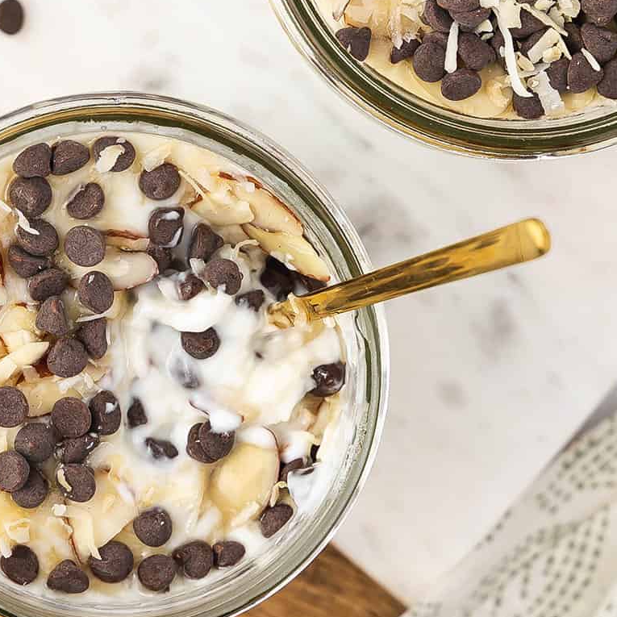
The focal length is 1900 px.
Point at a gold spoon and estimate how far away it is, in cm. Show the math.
Location: (420, 273)
Endpoints: (270, 319), (549, 235)
Size in pixels = sqrt((549 - 270)^2 + (319 - 235)^2) = 291 px
Real size: about 4.5 cm
Depth = focal length * real size / size in pixels = 1900 * 4.5 / 291 = 29.4 cm
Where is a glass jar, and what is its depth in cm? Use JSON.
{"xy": [188, 597], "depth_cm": 34.2}
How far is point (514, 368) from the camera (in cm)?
38.2
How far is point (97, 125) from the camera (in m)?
0.34
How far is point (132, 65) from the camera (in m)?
0.38
